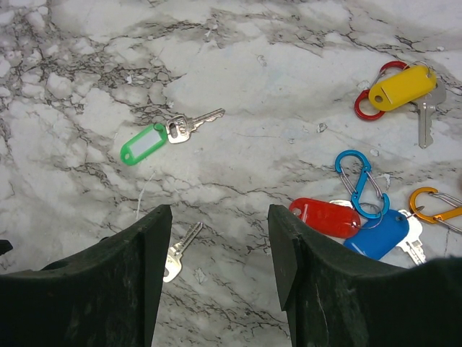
**Suppose the yellow-tagged key at (405, 87) is centered in the frame; which way should the camera turn to center the green-tagged key at (151, 139) instead, left or right?**
Left

**Scanning the image like a line of English text, which would you come to first, the red-tagged key at (336, 220) or the green-tagged key at (151, 139)?**
The green-tagged key

**If the photo were read like a map with north at the top, which of the yellow-tagged key at (405, 87) or the blue-tagged key at (372, 241) would be further south?**
The blue-tagged key

**Suppose the gripper picks items starting from the bottom of the frame and working up. Which of the blue-tagged key at (372, 241) or the yellow-tagged key at (405, 87) does it pick first?**
The blue-tagged key

**Would you need to add to the blue-tagged key at (372, 241)'s x-coordinate to reach the centre's x?**
No

